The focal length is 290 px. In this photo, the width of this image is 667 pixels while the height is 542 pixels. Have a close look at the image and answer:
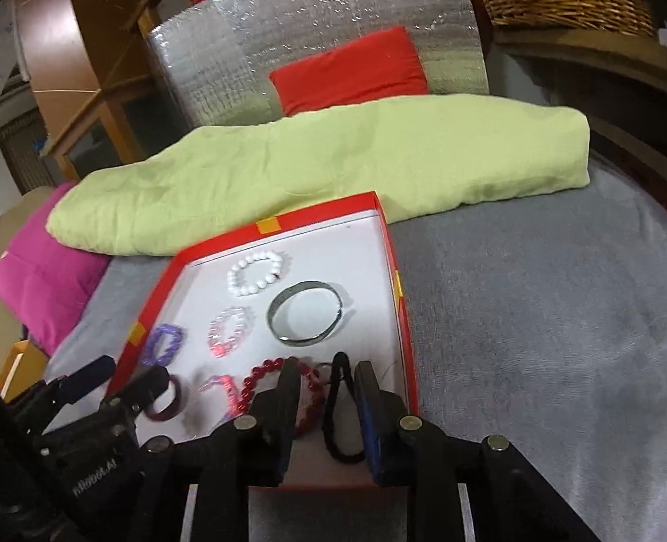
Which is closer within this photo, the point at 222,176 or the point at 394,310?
the point at 394,310

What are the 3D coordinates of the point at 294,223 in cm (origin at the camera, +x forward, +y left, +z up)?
(32.2, 4.4, 5.4)

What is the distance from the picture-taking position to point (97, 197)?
14.11 inches

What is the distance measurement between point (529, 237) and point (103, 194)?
0.601m

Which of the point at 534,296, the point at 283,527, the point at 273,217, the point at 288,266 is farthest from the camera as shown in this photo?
the point at 273,217

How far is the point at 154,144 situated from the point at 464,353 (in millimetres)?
1037

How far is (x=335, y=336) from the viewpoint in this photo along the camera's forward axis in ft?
0.682

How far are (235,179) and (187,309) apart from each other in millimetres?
170

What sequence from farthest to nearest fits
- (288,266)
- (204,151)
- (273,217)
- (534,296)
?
(204,151), (273,217), (288,266), (534,296)

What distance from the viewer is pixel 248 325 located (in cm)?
24.0

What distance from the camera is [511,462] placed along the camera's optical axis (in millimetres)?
55

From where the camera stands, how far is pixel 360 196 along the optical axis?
29.7 centimetres

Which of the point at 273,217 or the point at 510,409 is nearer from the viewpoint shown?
the point at 510,409

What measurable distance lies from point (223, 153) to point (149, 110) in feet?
2.180

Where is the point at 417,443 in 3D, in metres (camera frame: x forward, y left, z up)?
(0.067, -0.024, -0.047)

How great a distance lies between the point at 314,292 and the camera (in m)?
0.248

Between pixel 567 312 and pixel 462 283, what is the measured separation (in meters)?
0.093

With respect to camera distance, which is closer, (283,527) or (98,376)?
(283,527)

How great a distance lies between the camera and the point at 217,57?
676 millimetres

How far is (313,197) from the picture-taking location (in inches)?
12.76

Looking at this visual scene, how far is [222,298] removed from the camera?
0.923 ft

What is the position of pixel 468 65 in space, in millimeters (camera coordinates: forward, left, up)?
(604, -386, 591)

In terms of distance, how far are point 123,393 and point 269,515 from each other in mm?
109
